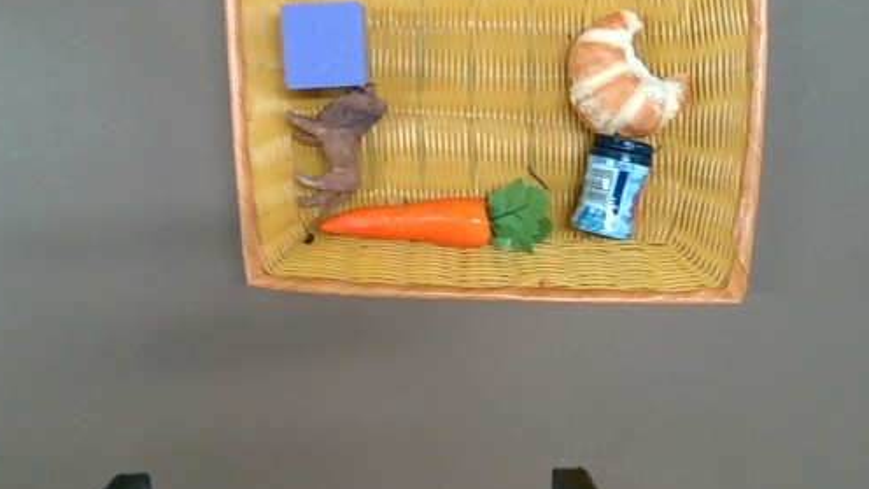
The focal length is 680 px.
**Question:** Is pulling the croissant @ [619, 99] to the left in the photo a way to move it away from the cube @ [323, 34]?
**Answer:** no

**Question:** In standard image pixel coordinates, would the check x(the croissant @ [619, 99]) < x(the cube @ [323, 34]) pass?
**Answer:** no

